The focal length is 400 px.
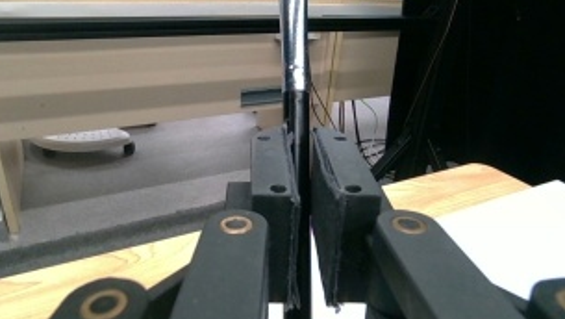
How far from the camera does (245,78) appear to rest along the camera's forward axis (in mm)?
1417

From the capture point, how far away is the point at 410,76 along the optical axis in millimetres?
1399

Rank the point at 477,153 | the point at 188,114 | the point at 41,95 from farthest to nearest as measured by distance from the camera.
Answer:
the point at 477,153, the point at 188,114, the point at 41,95

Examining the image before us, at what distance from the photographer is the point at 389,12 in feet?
4.628

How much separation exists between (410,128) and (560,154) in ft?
1.472

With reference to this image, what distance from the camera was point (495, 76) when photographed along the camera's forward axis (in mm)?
1463

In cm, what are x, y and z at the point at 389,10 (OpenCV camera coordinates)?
(37.9, -52.9, 141.9)

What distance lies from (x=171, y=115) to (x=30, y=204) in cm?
62.6

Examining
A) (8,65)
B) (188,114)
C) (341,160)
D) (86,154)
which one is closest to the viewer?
(341,160)

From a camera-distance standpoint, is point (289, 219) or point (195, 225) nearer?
point (289, 219)

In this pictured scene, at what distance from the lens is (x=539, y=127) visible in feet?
4.406

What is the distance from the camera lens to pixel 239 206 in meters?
0.088

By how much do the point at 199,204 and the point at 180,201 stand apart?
0.253 ft

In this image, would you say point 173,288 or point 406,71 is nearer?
point 173,288

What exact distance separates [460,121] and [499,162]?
20.0 centimetres

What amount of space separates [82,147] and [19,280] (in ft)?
4.861

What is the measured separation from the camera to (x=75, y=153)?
70.48 inches

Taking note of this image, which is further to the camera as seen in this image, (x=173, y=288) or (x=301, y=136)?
(x=301, y=136)

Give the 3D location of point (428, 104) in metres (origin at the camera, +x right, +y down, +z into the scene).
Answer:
(0.497, -0.188, 1.395)

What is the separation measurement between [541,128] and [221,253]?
1.533 meters

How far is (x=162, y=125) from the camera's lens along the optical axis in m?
2.161

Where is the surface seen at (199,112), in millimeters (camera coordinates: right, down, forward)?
(-296, -167, 1395)

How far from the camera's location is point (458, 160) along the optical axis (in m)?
1.578
